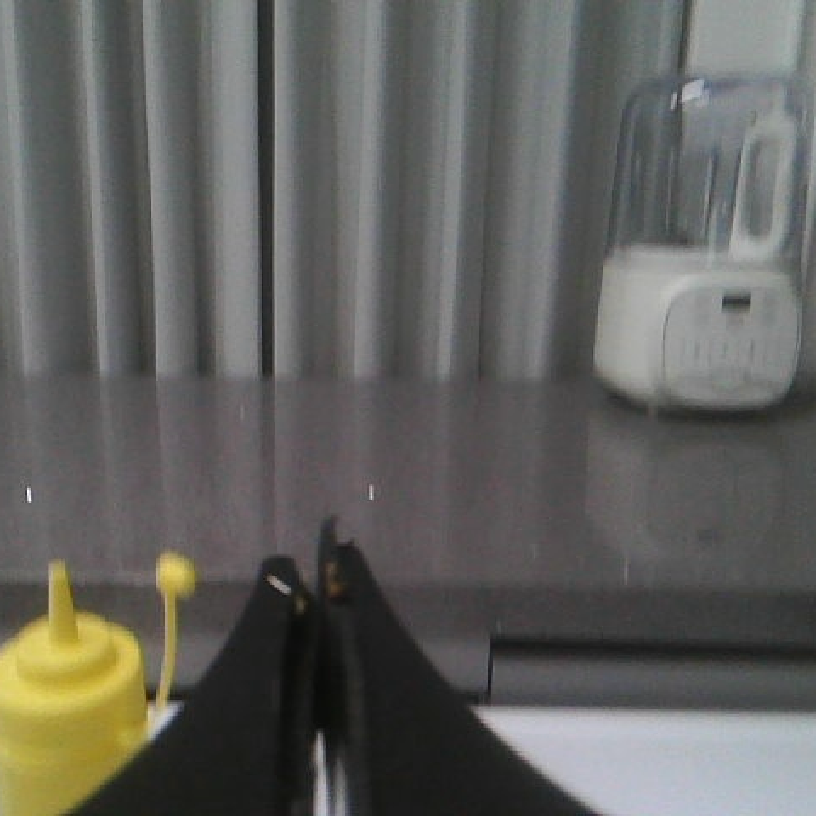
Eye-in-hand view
### How far do I need to slide sideways to line up with the tall yellow plastic squeeze bottle at (68,706) (meters)? Roughly is fine.
0.09 to the left

### How far is the tall yellow plastic squeeze bottle at (68,706) beyond where the jaws currently end, along the gripper axis (meters)? Roughly is fine.
0.16

